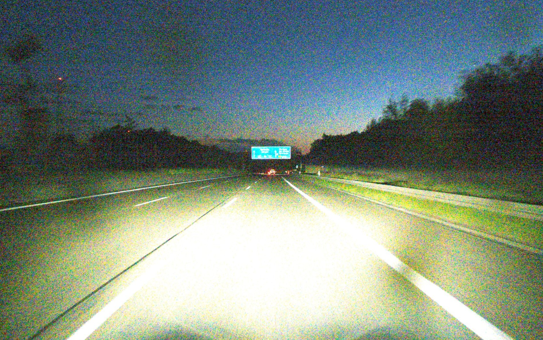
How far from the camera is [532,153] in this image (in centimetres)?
1575

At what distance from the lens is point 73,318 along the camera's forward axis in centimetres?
503

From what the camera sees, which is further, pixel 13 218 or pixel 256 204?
pixel 256 204

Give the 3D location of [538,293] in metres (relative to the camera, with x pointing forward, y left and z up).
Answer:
(6.29, -3.43, -1.51)

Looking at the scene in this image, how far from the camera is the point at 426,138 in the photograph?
26619 millimetres

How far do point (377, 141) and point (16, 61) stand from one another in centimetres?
2562

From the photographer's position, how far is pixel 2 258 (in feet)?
26.6

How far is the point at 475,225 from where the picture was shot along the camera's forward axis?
1295 centimetres

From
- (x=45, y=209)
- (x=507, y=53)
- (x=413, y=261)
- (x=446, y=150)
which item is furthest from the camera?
(x=507, y=53)

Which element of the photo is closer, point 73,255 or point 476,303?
point 476,303

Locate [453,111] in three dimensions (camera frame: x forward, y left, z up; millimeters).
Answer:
(22663, -8426, 2570)

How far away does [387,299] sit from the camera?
19.6ft

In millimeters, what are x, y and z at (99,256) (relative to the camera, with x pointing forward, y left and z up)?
(8476, 2927, -1408)

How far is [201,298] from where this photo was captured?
5.85 metres

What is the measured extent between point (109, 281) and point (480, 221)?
31.8 feet

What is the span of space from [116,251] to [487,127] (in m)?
15.5

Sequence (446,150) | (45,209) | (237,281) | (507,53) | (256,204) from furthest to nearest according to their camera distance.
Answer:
(507,53) > (446,150) > (256,204) > (45,209) > (237,281)

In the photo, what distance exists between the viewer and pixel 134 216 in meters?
15.2

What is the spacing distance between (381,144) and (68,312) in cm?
3401

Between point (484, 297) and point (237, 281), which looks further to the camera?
point (237, 281)

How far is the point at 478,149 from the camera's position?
19.9m

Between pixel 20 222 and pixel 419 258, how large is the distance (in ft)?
33.6

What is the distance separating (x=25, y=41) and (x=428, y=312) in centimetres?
2304
